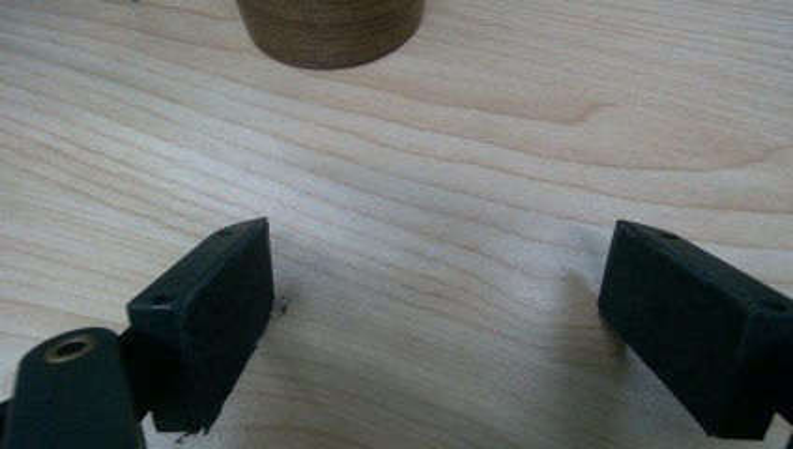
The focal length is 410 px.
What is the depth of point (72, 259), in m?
0.108
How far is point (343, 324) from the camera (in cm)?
10.0
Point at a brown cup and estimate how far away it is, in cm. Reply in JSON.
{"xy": [315, 32], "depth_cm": 12.6}
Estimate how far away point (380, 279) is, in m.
0.105
